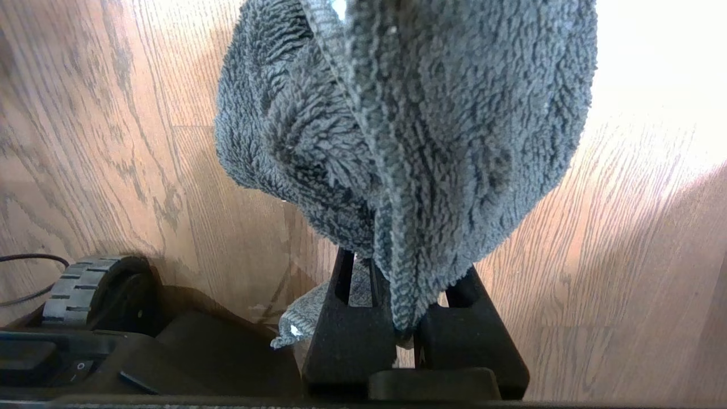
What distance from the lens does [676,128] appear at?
0.434 meters

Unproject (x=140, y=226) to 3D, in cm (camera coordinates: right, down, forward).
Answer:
(-30.6, 2.5, 49.1)

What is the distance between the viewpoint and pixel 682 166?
45.6 centimetres

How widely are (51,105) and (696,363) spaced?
1007 millimetres

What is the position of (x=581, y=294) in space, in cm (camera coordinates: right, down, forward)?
(31.9, 12.8, 53.9)

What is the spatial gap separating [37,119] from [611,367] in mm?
901

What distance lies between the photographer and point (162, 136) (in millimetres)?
439

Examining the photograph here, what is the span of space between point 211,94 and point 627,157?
0.508 metres

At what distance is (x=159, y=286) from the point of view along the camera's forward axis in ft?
1.745

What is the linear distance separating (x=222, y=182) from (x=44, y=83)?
224 millimetres

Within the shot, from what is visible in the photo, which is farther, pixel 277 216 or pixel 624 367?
pixel 624 367

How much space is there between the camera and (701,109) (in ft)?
1.393

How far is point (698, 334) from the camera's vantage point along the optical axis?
1.884ft

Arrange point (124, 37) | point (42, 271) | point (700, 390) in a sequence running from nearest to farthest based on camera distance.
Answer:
point (124, 37), point (42, 271), point (700, 390)

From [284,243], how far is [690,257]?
0.574m

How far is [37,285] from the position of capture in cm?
53.3

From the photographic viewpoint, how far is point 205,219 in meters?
0.485

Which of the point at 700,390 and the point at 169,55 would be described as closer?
the point at 169,55

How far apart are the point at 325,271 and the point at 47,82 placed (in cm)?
40.1

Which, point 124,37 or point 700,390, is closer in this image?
point 124,37

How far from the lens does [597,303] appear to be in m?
0.548

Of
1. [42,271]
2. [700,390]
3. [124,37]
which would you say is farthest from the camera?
[700,390]

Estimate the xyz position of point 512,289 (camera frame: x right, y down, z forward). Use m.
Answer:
(0.212, 0.118, 0.528)
